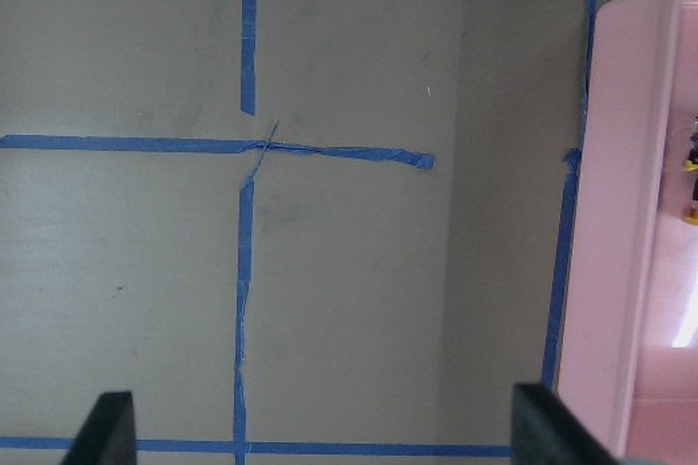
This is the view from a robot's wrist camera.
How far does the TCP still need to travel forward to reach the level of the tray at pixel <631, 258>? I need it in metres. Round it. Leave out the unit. 0.21
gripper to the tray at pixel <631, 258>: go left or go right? right
